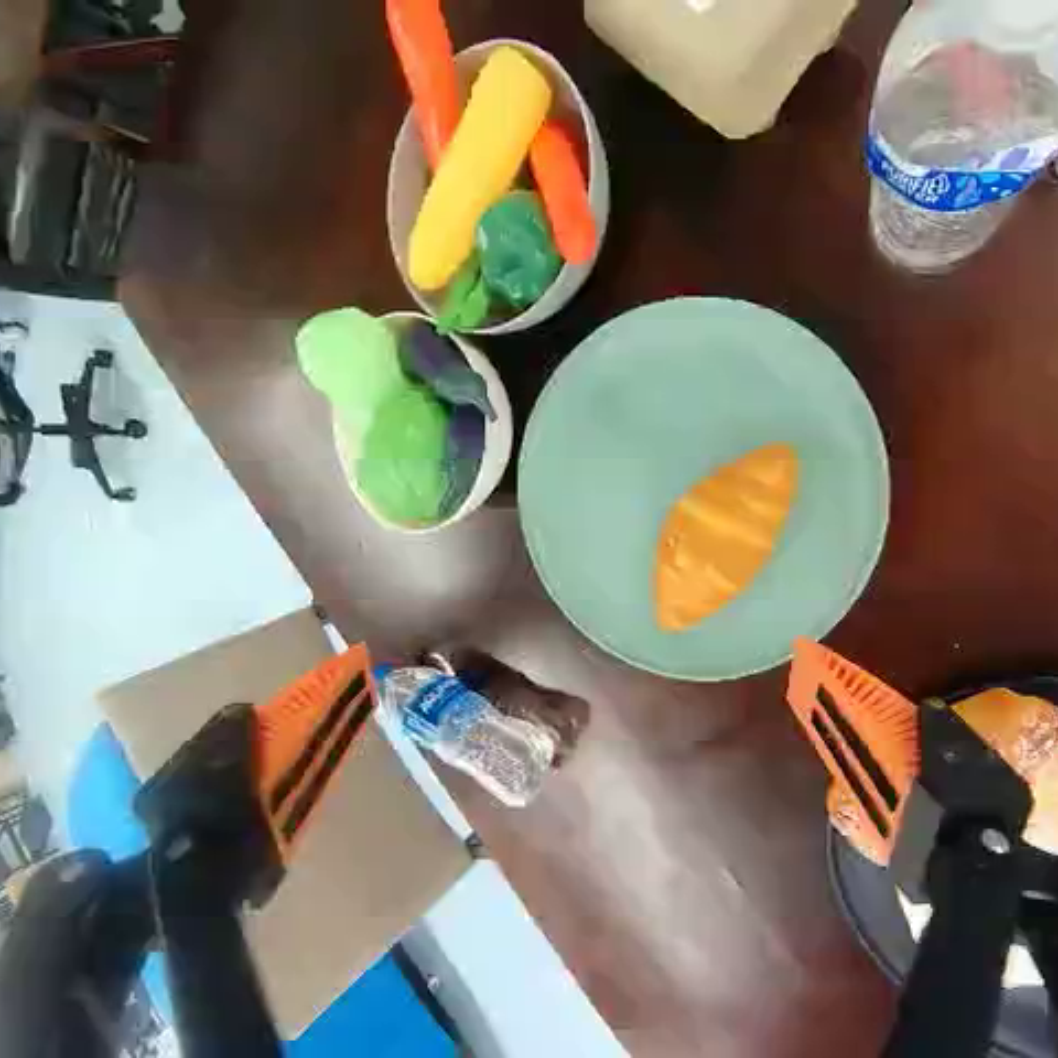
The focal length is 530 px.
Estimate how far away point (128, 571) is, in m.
2.41
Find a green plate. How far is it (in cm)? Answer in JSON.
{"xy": [684, 384], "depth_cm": 35.6}
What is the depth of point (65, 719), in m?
3.28
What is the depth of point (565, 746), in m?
0.46
